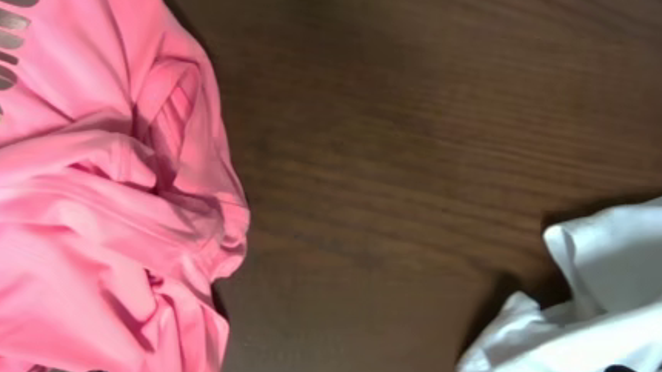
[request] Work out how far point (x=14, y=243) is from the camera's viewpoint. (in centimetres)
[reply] 24.6 cm
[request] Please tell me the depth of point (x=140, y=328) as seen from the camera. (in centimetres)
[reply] 26.4 cm
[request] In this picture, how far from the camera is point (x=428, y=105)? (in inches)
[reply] 13.7 in
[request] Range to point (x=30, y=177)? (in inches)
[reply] 9.5 in
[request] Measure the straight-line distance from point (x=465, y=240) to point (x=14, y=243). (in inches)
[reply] 10.4 in
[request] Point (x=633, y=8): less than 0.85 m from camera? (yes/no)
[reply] yes
